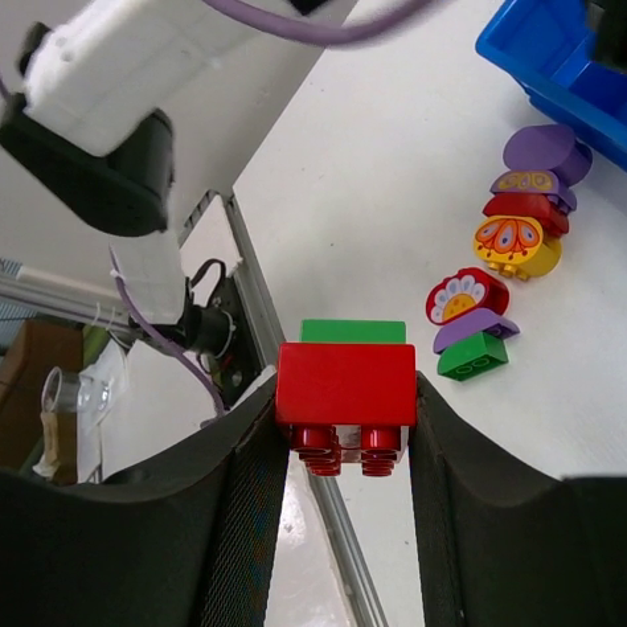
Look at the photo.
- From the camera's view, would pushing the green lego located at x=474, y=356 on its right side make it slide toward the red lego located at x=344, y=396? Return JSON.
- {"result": "yes"}
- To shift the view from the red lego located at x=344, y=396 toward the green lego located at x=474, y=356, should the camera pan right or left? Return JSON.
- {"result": "right"}
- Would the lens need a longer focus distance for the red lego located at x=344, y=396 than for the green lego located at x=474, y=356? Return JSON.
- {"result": "no"}
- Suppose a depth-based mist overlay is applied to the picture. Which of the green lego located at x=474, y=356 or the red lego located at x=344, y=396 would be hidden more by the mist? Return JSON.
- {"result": "the green lego"}
